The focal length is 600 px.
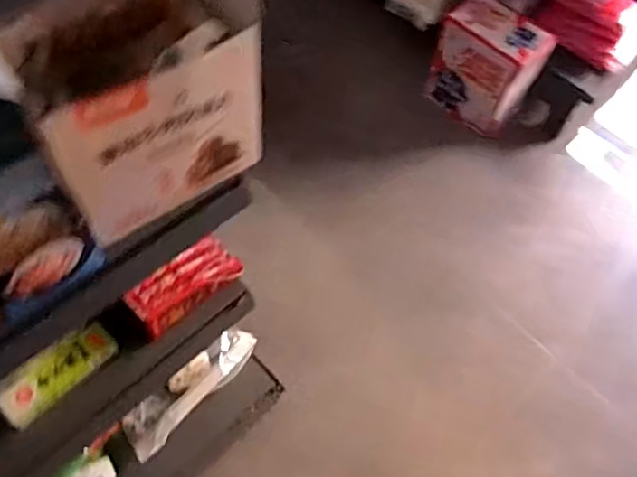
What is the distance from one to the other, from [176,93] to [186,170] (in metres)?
0.09

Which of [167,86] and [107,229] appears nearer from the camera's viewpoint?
[167,86]

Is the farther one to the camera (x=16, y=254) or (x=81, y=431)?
(x=81, y=431)

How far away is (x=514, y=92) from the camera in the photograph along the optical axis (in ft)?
4.53

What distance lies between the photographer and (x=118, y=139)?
441 millimetres

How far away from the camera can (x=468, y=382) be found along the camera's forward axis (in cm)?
139.5

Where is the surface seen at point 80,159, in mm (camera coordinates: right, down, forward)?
(-173, -58, 435)

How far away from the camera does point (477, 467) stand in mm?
1249

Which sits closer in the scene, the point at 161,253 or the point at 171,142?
the point at 171,142

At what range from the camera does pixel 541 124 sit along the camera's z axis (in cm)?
153.0

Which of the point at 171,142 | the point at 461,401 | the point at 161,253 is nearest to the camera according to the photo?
the point at 171,142

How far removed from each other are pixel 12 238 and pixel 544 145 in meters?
1.38

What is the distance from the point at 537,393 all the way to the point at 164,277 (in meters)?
0.88

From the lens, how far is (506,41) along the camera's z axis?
1315 mm

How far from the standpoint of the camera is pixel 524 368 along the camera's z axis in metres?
1.36

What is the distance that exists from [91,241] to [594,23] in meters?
1.30

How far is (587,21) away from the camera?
1.38m

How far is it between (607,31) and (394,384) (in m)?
0.95

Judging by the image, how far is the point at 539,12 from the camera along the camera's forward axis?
4.721ft

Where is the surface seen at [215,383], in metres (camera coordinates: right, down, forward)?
(-0.163, 0.229, 0.960)

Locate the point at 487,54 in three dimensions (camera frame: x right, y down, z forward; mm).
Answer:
(376, -411, 1337)

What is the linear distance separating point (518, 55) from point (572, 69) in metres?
0.23

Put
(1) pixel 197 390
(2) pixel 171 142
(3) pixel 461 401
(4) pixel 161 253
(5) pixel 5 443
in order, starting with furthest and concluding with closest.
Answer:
(3) pixel 461 401, (1) pixel 197 390, (5) pixel 5 443, (4) pixel 161 253, (2) pixel 171 142
